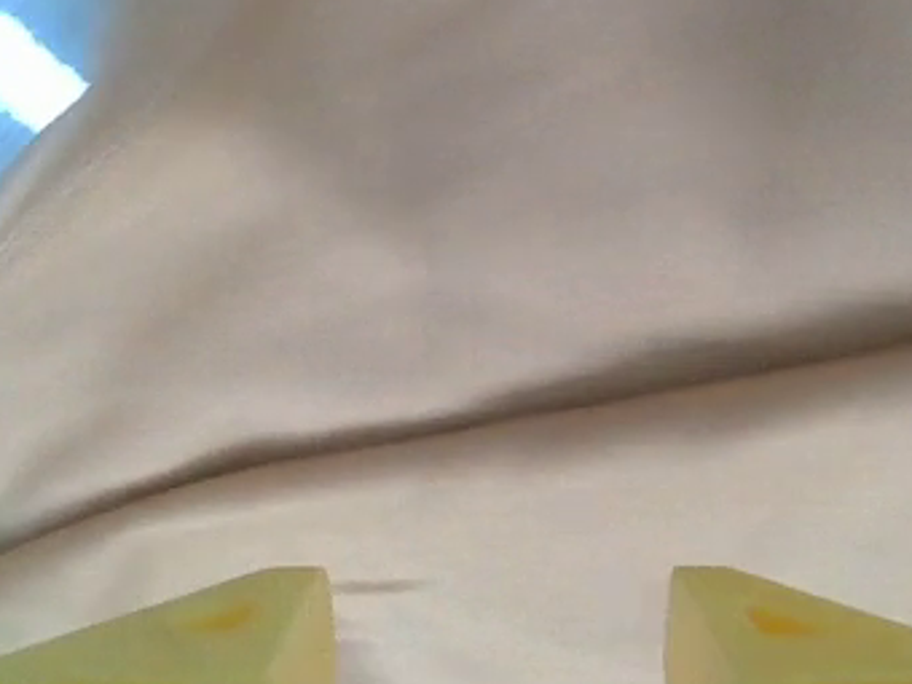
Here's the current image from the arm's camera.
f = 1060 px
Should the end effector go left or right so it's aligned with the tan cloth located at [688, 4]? right
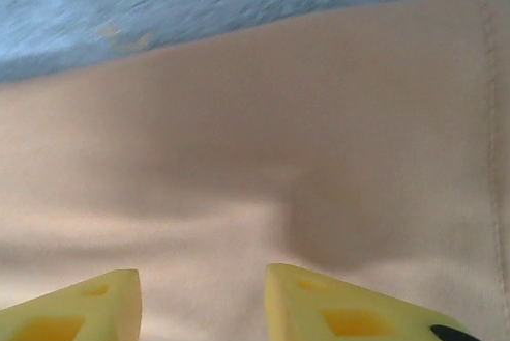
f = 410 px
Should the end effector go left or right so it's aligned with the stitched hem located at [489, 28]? right
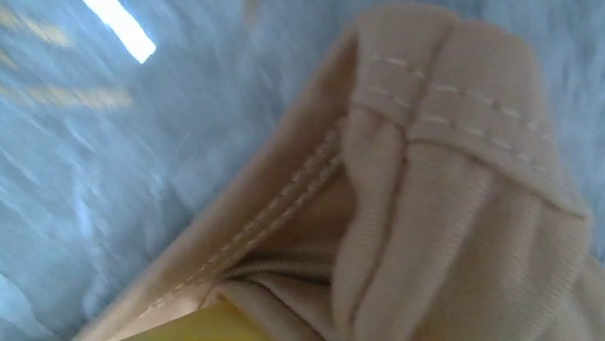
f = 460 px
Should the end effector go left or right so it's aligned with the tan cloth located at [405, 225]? right
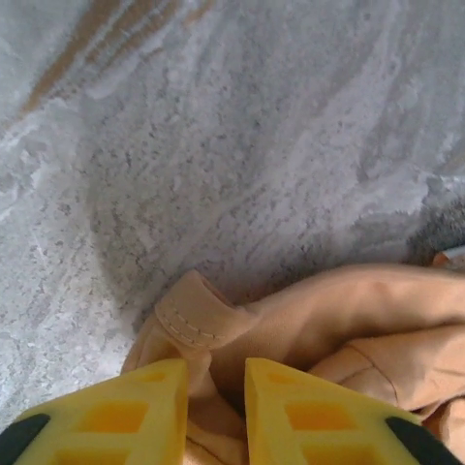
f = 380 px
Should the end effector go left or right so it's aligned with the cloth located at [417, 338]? right
